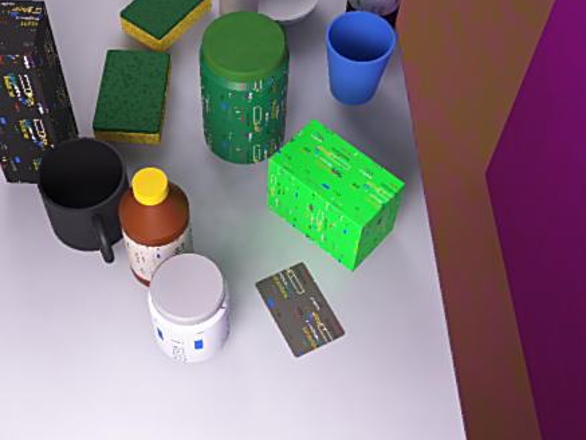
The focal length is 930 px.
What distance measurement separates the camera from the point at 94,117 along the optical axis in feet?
3.159

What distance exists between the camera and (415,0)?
2.177m

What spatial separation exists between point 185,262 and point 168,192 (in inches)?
2.46

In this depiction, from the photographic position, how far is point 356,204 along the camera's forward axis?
850 millimetres

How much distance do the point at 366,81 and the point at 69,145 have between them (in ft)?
1.034

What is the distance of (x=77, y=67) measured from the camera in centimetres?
102.7

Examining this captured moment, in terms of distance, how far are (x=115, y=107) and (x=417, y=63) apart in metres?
1.228

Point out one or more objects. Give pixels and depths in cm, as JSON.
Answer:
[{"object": "jar", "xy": [244, 86], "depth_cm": 85.5}, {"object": "bottle", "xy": [154, 222], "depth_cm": 80.1}, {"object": "box", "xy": [333, 193], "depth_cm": 85.4}]

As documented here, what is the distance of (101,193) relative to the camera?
0.941 meters

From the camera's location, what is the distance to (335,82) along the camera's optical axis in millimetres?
990

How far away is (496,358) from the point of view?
173.6 centimetres

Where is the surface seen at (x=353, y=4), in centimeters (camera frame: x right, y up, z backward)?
(6.8, 24.2, -103.2)

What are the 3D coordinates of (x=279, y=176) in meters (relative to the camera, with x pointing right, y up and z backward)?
(-0.013, 0.042, -0.880)

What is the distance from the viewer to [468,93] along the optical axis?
2.045 m
